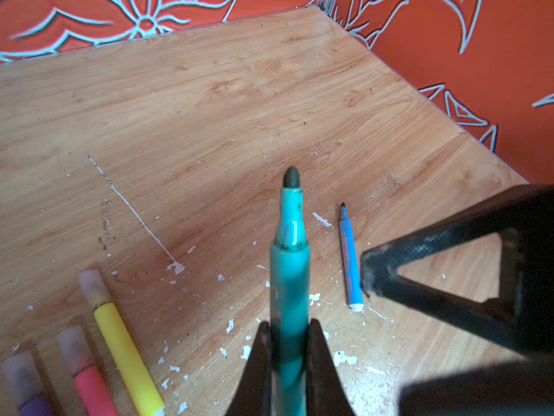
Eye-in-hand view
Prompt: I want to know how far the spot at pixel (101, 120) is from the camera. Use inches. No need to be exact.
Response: Roughly 12 inches.

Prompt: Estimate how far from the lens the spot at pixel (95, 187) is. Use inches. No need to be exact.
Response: Roughly 11 inches.

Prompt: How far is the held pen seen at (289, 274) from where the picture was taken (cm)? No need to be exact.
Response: Roughly 8 centimetres.

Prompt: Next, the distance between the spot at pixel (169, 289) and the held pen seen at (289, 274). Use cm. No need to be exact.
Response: Roughly 20 centimetres.

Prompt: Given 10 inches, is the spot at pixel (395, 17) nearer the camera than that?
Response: Nope.

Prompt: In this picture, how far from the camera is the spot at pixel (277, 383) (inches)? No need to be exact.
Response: Roughly 3 inches.

